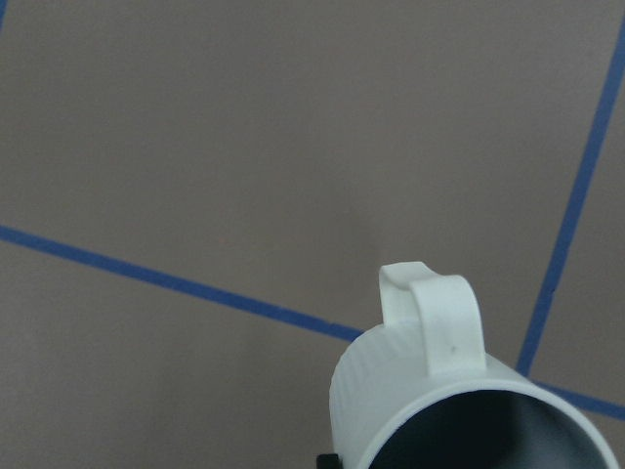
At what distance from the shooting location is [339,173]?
300 mm

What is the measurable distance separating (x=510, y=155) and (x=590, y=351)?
0.141 meters

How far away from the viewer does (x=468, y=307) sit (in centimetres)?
13.8

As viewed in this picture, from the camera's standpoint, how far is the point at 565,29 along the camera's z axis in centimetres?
29.1

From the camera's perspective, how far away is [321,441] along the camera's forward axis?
0.310 meters

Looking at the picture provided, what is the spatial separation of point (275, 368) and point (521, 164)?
8.34 inches

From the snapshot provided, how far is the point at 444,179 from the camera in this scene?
29.8 centimetres

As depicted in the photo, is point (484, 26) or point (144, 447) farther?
point (144, 447)

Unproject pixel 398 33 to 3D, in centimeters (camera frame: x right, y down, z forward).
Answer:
(5.6, -13.2, 29.4)

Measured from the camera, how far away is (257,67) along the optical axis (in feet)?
0.975

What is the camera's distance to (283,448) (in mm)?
311

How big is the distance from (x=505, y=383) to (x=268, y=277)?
0.183m

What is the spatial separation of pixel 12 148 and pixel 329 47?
0.223 meters

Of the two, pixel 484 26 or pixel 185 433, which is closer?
pixel 484 26

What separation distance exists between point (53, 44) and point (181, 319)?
20.1 cm

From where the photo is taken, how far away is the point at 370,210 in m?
0.301

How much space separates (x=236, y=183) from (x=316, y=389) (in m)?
0.149

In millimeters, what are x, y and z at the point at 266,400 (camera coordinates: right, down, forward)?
(-32, 111, 310)

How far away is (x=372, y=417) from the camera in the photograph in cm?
13.6

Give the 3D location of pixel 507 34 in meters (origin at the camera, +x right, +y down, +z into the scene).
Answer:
(0.125, -0.130, 0.292)
